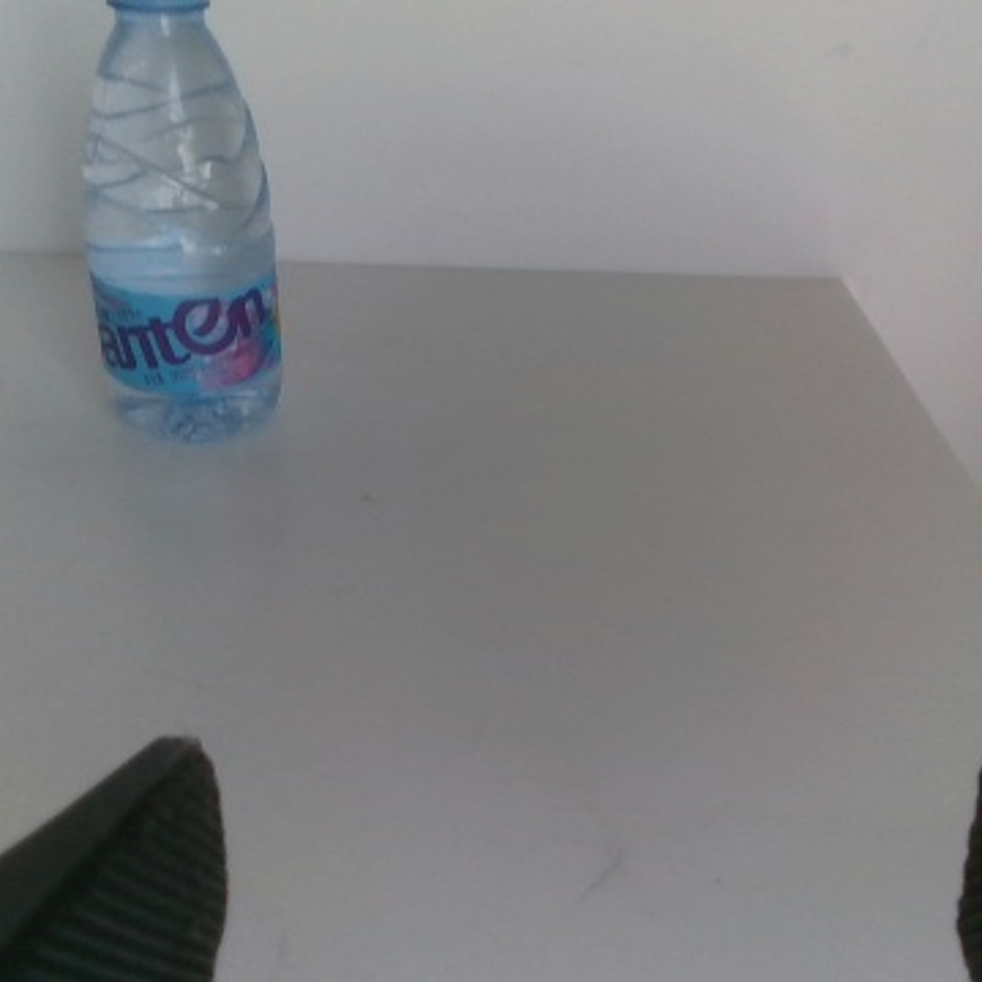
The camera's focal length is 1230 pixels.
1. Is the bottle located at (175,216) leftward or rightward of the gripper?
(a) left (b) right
a
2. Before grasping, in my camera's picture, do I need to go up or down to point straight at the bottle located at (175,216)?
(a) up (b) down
a
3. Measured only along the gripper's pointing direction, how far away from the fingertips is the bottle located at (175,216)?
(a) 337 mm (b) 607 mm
a
